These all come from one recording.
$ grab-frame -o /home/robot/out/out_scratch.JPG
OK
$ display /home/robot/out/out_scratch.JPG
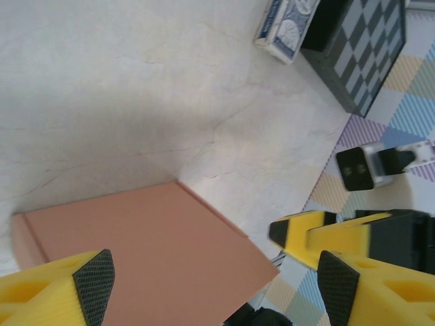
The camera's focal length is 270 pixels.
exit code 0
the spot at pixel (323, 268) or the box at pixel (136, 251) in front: spot at pixel (323, 268)
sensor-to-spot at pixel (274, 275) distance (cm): 20.9
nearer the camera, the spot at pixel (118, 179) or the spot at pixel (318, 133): spot at pixel (118, 179)
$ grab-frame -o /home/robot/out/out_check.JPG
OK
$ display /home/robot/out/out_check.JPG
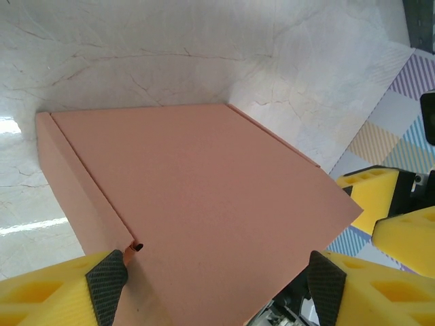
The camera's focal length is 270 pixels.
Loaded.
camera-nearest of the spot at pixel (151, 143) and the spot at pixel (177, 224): spot at pixel (177, 224)
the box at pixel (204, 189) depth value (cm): 13.4
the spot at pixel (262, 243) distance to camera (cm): 11.7
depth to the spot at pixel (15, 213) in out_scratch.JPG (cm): 18.6
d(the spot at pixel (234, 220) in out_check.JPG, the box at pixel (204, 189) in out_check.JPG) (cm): 2.2
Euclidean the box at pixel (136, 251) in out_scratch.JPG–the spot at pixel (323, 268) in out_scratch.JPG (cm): 13.7
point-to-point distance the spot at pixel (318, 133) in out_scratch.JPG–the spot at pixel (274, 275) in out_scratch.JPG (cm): 41.0
